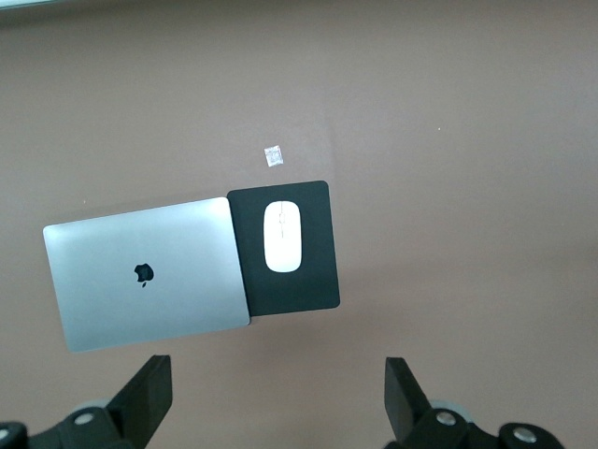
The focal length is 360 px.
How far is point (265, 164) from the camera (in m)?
0.576
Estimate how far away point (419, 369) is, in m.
0.602
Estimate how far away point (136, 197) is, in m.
0.580
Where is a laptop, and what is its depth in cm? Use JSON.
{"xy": [148, 275], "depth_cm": 57.8}
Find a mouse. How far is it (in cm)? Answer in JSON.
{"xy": [281, 214], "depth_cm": 57.8}
